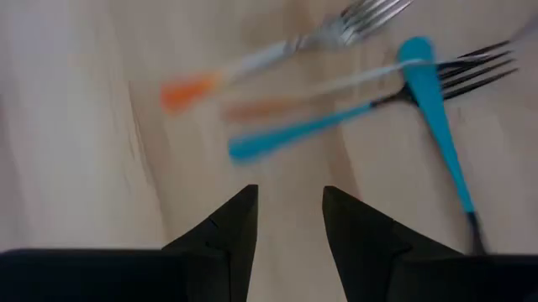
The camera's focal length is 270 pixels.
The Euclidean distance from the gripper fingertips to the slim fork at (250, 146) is 8.6 centimetres.
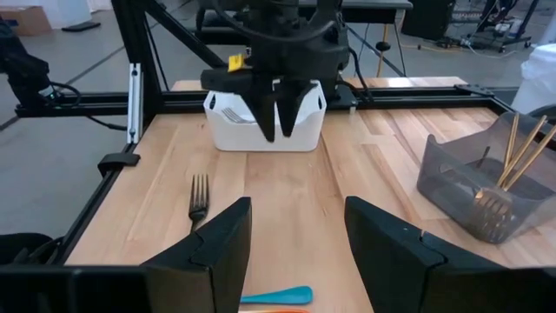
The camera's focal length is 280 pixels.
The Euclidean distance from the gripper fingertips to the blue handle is 20.7 centimetres.
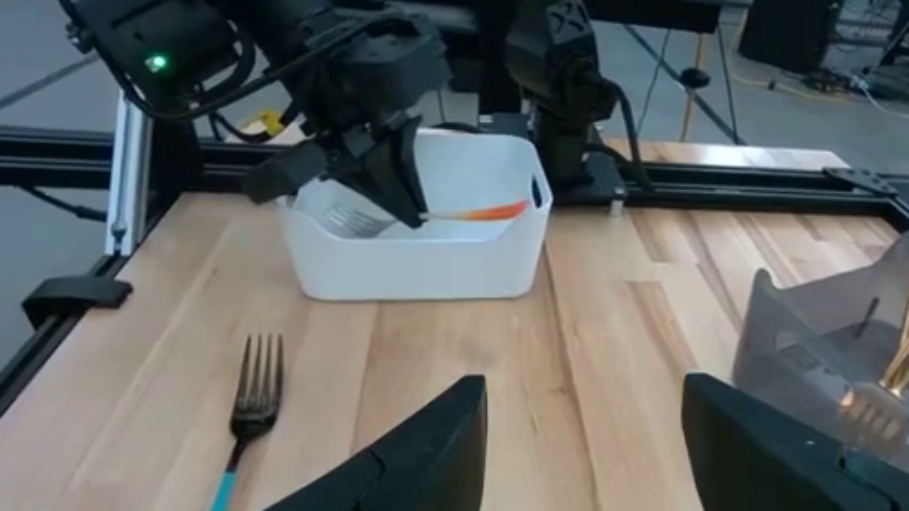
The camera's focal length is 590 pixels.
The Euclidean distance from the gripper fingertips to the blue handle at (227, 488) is 27.4 centimetres.
